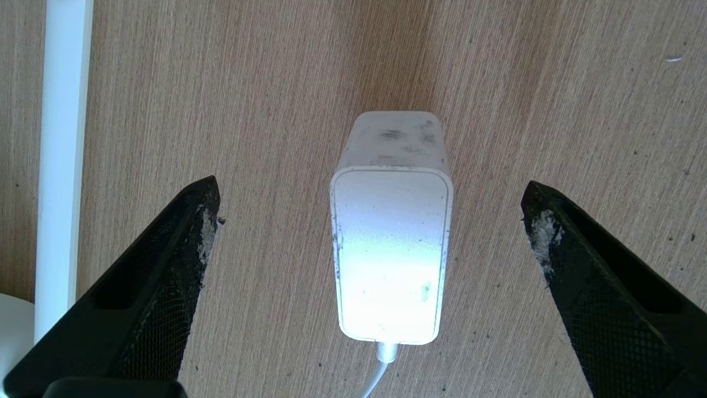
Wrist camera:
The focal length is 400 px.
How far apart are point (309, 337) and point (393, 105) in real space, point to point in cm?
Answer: Measured point to point, point (309, 337) and point (393, 105) are 9.4 centimeters apart.
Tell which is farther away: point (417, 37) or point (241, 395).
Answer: Of point (417, 37) and point (241, 395), the one farther from the camera is point (241, 395).
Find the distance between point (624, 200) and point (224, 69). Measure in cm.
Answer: The vector from point (624, 200) to point (224, 69) has a length of 14.7 centimeters.
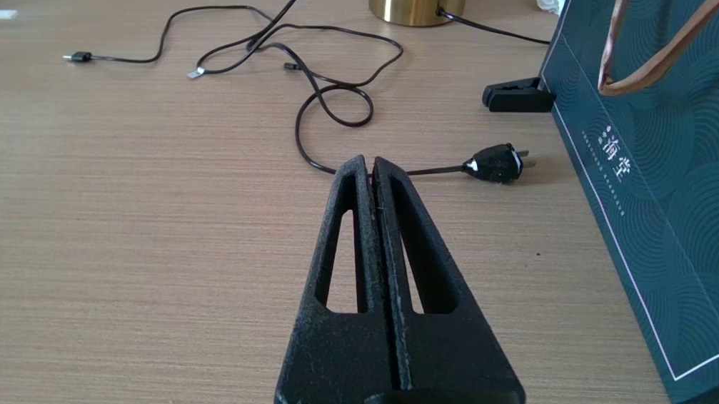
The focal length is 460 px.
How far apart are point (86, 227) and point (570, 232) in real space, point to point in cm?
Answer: Measured point to point, point (86, 227) and point (570, 232) are 35.4 centimeters apart.
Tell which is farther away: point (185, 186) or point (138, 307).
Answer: Of point (185, 186) and point (138, 307), the one farther from the camera is point (185, 186).
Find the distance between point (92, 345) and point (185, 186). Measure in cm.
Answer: The vector from point (92, 345) to point (185, 186) has a length of 13.4 centimeters.
